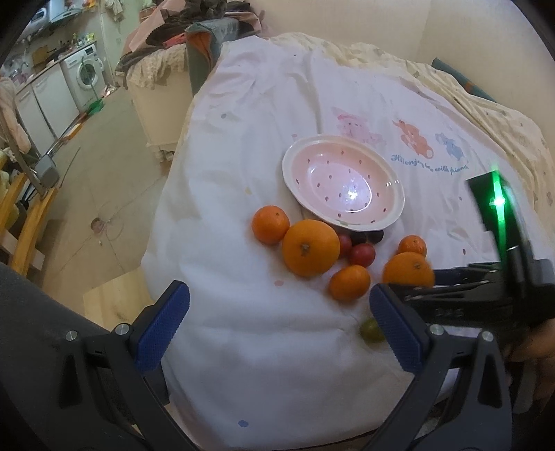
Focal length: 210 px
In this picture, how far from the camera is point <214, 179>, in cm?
27.8 cm
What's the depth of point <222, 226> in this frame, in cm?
24.3 cm
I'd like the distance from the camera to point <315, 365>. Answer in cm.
17.0 cm
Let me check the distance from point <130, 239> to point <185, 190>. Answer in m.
0.710 m
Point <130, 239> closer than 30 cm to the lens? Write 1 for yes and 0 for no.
0
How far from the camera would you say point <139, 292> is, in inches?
20.1 in
